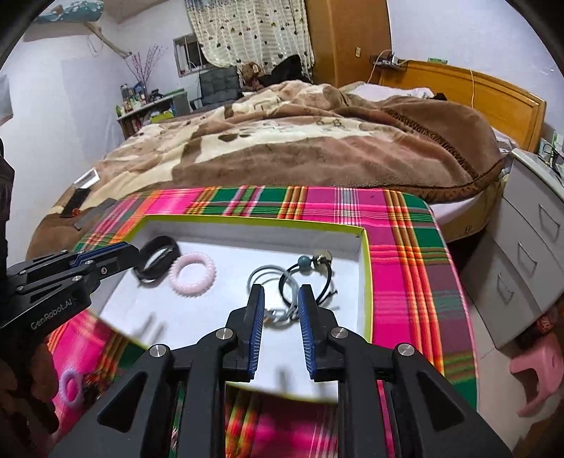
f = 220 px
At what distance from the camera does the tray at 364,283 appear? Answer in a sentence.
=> I'd estimate 6.5 in.
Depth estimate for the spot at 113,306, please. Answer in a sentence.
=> Its depth is about 7.4 in.
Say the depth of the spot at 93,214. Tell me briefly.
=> Approximately 19.0 in.
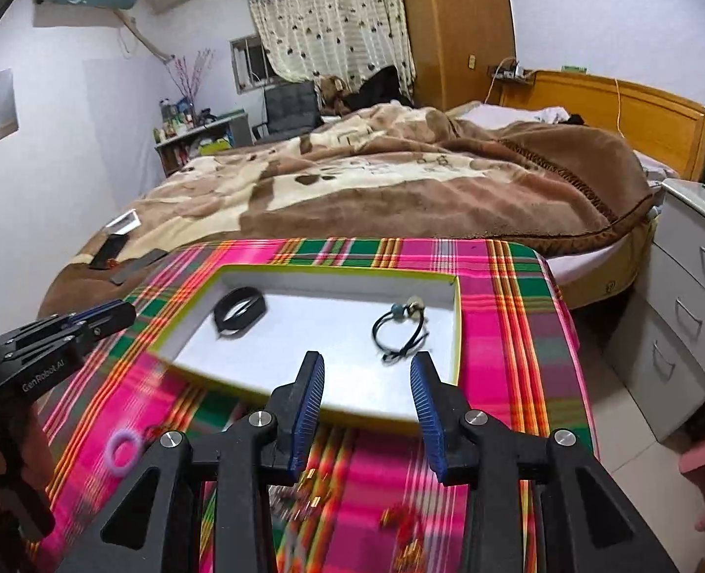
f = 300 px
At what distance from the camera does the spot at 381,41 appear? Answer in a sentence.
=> I'd estimate 75.8 in.
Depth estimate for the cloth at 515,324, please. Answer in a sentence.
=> Its depth is about 10.1 in.
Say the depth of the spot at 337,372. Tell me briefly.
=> Approximately 9.7 in.
